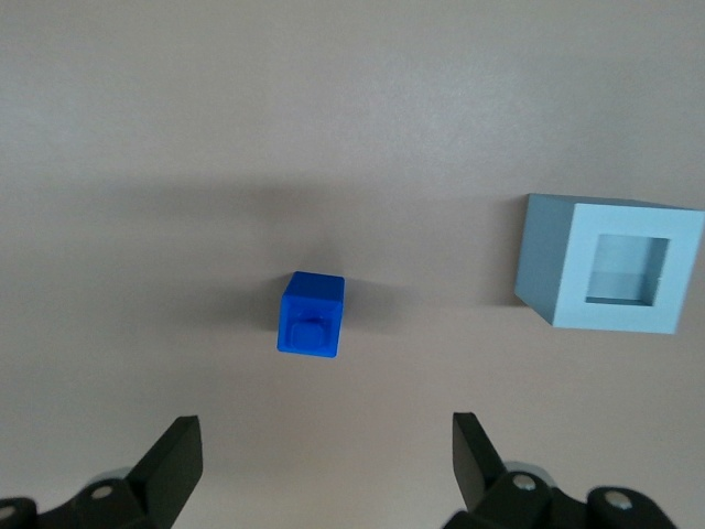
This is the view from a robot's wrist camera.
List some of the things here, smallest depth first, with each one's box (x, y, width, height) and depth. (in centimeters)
light blue box: [514, 194, 191, 140], 29.7 cm
blue cube: [278, 271, 67, 87], 31.4 cm

